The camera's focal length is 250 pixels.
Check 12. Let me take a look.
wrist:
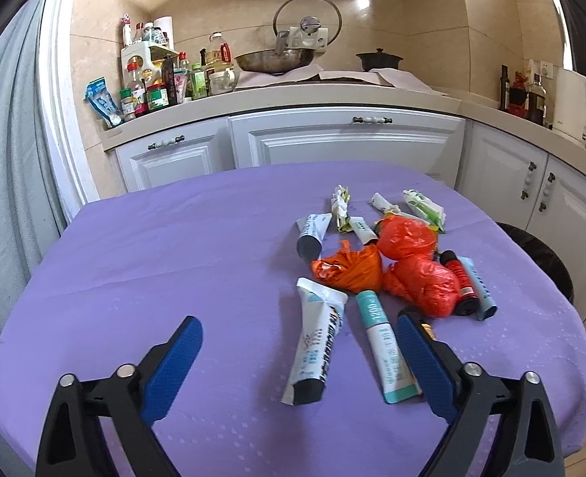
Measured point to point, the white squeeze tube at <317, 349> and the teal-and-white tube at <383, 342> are 5.6 cm apart.
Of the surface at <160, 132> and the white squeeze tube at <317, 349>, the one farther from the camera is the surface at <160, 132>.
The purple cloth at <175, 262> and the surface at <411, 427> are 27.3 cm apart.
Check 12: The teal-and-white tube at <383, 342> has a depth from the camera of 15.2 cm.
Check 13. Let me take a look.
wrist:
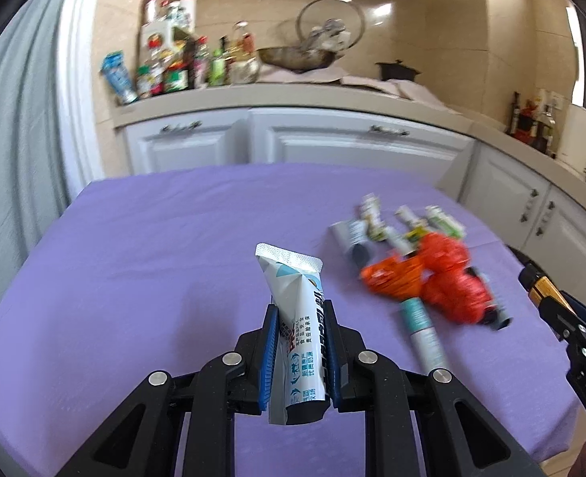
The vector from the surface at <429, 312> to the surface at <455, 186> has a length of 80.3 cm.
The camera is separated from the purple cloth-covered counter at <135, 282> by 21.2 cm.
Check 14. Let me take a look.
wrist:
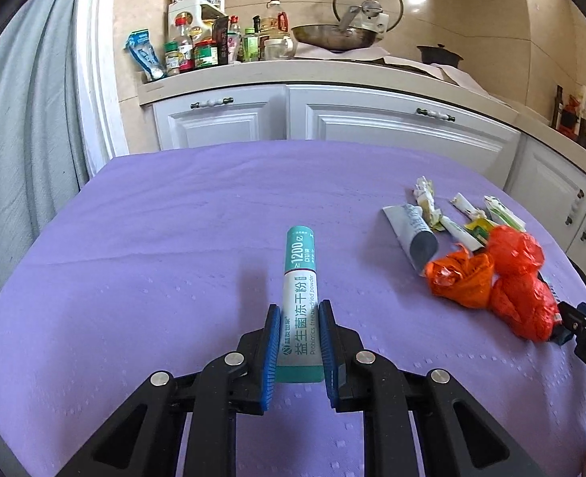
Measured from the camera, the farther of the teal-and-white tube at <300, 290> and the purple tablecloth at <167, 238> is the purple tablecloth.
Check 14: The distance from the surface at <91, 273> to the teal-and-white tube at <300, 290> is 20.7 cm.
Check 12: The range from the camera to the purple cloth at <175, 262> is 25.8 cm.
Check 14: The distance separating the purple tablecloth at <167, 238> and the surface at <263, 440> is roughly 19.2 cm.
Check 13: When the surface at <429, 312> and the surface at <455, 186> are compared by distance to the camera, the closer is the surface at <429, 312>.
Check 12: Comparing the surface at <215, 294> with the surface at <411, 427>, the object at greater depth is the surface at <215, 294>.
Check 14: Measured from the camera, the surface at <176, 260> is 19.1 cm away.
